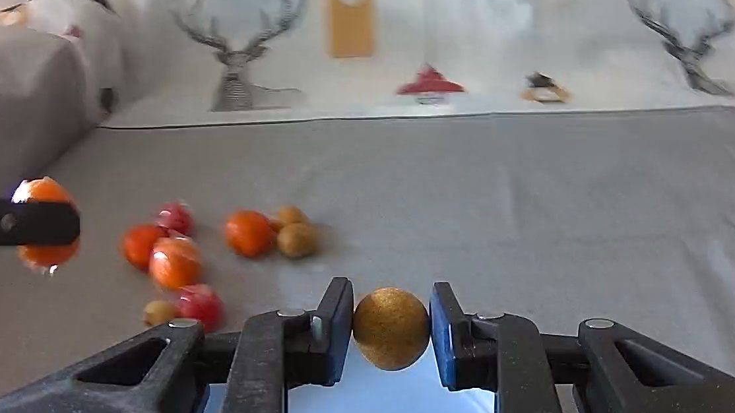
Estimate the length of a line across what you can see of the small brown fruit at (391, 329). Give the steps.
Physical size ~ 2.3 cm
Edge pixels: (391, 287), (391, 369)
Size in the image = 369 - 287 = 82 px
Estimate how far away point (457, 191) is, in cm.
42.7
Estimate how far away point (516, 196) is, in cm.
41.3
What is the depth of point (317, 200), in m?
0.431
